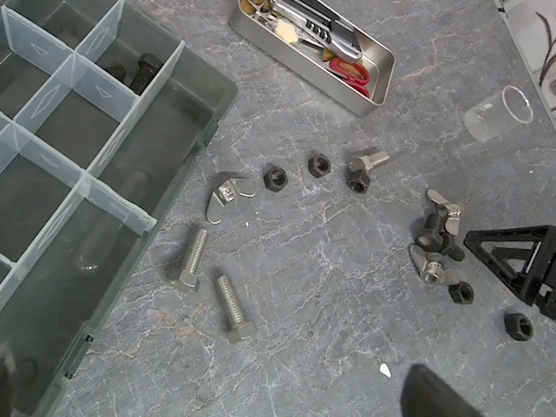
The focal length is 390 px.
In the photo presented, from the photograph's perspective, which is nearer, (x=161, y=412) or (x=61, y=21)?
(x=161, y=412)

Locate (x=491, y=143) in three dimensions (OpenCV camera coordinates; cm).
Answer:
(28.1, -8.8, 58.6)

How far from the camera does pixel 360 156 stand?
1.434 feet

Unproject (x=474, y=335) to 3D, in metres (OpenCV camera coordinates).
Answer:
(0.198, 0.120, 0.476)

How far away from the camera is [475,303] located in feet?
1.607

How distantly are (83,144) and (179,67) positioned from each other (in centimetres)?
11.4

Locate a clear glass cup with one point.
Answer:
(500,110)

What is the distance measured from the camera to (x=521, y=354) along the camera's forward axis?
50.1cm

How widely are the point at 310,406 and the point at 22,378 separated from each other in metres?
0.232

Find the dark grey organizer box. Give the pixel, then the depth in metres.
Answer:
(213, 102), 0.374 metres

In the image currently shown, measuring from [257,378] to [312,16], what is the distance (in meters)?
0.370

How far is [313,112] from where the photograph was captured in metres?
0.452

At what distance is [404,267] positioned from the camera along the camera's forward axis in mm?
456

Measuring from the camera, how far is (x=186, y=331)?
328mm

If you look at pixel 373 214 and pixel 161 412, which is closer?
pixel 161 412

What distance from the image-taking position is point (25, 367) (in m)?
0.264

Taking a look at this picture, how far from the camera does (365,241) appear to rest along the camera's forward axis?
440mm

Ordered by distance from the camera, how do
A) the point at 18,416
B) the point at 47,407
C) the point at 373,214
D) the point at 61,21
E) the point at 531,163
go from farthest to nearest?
the point at 531,163 > the point at 373,214 > the point at 61,21 > the point at 18,416 > the point at 47,407

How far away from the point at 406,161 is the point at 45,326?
1.362ft
